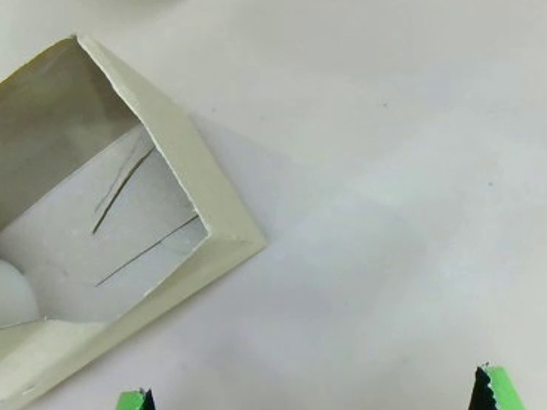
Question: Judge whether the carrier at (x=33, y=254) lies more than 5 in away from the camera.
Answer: yep

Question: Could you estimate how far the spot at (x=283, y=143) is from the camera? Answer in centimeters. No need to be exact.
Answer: It's roughly 25 cm from the lens.

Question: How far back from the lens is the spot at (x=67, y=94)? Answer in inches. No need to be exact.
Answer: I'd say 8 in.

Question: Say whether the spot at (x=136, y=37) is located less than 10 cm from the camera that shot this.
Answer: nope

